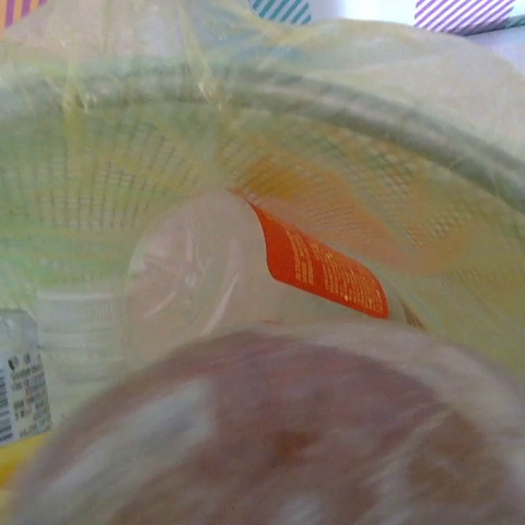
The separation between the fingertips and the yellow-green liner at <505, 142> measures 0.066 m.
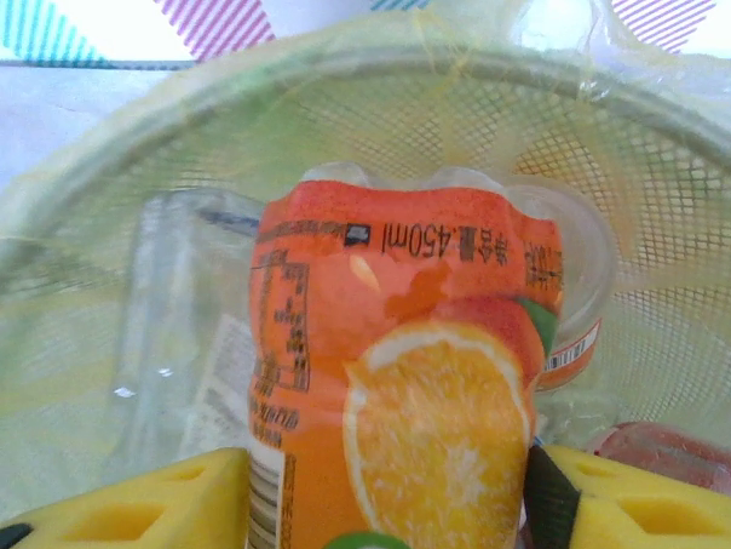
The separation between the fingertips and the orange juice bottle at <399, 388> measures 0.023 m.
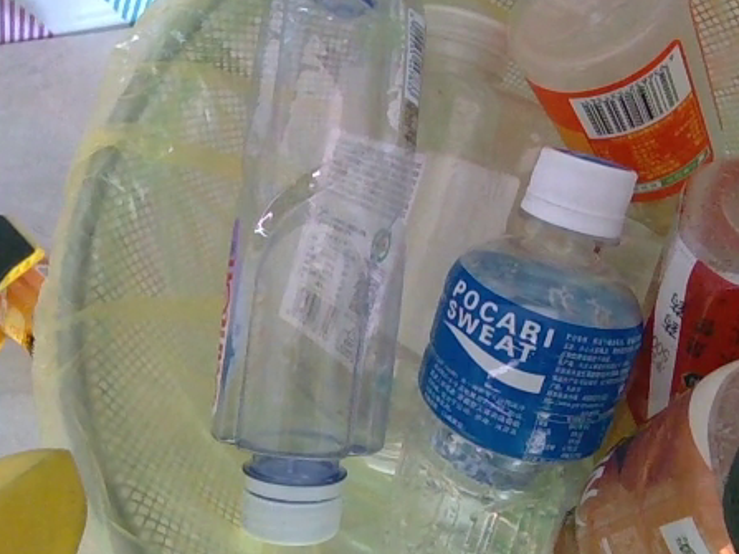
The separation between the fingertips and the orange-label bottle at <615, 52> measures 0.162 m.
